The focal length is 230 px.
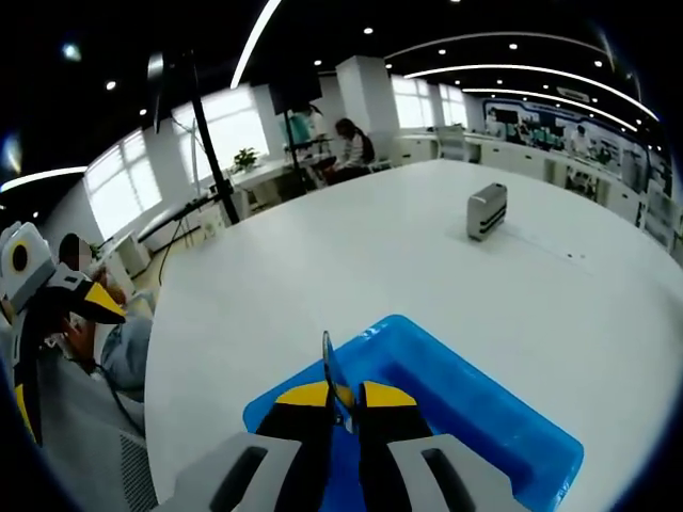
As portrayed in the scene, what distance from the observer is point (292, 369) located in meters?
0.185

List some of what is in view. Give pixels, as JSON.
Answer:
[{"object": "tweezers", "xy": [331, 368]}]

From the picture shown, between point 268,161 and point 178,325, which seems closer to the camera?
point 178,325

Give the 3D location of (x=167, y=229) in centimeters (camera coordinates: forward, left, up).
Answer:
(312.8, 323.2, 80.4)

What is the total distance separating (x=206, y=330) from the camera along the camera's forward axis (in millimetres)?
245

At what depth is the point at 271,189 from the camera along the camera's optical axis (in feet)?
8.739

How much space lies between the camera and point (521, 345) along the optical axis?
15.0cm

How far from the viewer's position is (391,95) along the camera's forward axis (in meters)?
3.098

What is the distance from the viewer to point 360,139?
6.064ft

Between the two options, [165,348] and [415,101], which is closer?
[165,348]

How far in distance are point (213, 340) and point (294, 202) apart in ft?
1.636

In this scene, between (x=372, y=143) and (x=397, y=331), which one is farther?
(x=372, y=143)

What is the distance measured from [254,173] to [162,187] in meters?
2.414

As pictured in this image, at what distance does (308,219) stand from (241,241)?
0.159m

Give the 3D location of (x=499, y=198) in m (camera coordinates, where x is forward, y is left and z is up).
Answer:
(0.279, -0.246, 0.118)

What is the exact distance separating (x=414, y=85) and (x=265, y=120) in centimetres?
361.4

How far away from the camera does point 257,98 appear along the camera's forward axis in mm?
2998

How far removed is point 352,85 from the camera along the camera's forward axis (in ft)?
9.538
